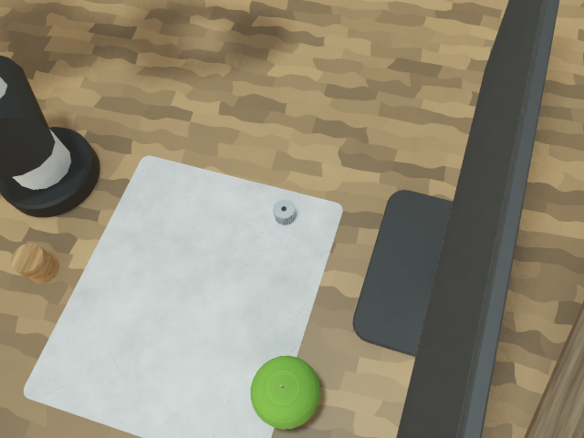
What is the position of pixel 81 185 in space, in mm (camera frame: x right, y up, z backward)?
(-290, 46, -760)

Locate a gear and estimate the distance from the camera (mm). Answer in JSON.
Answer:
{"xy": [285, 212], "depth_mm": 722}

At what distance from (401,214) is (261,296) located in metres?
0.217

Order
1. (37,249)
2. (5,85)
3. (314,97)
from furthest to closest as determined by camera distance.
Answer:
(314,97) → (37,249) → (5,85)

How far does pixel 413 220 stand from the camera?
71.5 cm

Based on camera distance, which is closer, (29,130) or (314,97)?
(29,130)

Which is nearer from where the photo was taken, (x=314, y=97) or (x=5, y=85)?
(x=5, y=85)

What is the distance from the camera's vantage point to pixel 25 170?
688mm

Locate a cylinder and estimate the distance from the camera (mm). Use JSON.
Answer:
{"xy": [35, 263], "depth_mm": 700}

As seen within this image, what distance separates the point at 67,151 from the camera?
770 millimetres

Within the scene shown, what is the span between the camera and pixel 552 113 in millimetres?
779

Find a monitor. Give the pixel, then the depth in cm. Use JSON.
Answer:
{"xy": [474, 247], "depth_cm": 32.9}

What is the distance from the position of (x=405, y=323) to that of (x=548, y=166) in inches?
12.47

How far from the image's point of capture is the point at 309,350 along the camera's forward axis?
66.4 cm

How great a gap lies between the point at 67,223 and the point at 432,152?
530 millimetres

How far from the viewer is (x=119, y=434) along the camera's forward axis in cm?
64.3

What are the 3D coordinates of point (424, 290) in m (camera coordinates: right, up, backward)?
(0.170, -0.091, -0.672)

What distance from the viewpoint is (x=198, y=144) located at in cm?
80.9

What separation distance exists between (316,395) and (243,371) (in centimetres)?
11.2

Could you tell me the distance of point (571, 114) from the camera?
0.776m
